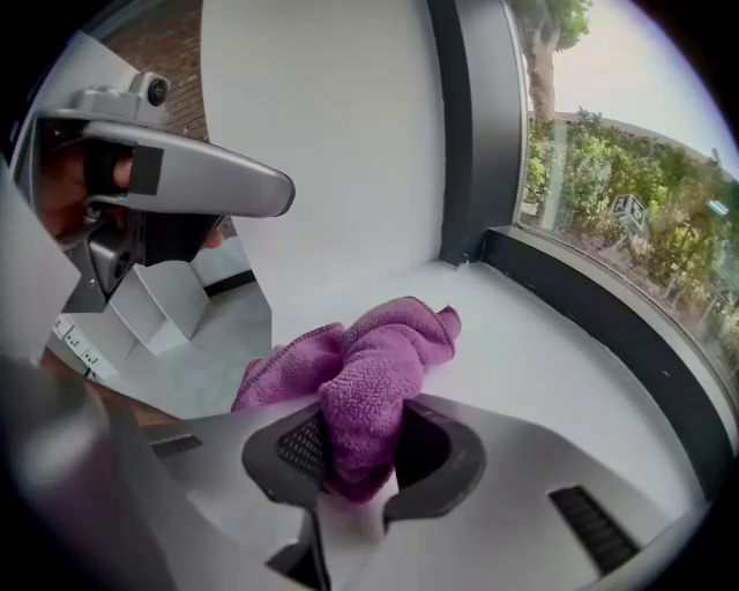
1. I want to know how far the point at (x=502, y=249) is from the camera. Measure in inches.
The depth is 7.5 in.
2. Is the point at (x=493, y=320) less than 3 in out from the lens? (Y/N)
N
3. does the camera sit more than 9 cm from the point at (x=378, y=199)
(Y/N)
Y
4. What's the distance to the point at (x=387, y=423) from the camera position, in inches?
Its depth is about 2.4 in.
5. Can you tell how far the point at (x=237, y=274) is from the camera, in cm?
I'd say 110.9 cm.
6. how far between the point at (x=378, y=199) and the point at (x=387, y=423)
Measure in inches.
Roughly 7.8 in.
